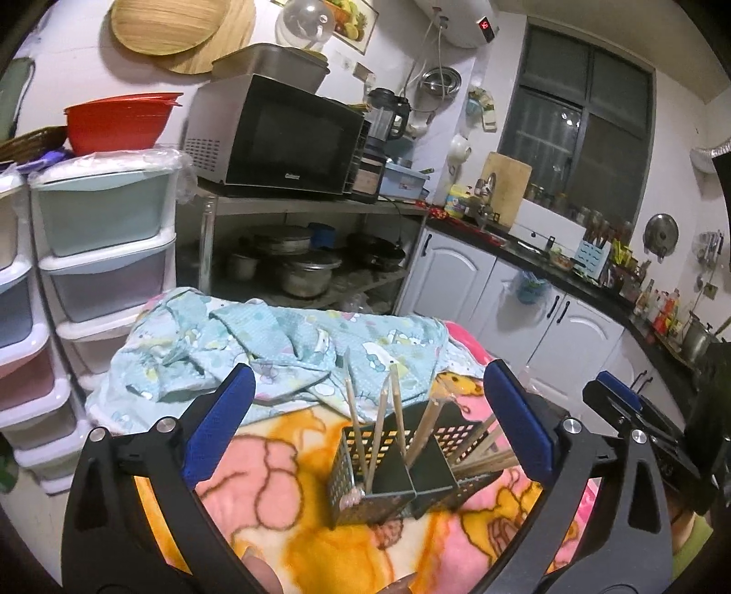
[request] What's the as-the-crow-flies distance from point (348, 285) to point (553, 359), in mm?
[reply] 1139 mm
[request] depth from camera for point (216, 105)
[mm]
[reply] 502 mm
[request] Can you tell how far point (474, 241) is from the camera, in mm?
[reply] 1353 mm
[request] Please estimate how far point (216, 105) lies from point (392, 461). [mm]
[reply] 778 mm
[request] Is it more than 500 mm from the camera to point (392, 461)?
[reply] no
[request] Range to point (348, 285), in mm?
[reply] 1176 mm
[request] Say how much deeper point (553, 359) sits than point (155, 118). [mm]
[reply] 867 mm
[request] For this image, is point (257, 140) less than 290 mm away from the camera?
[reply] no
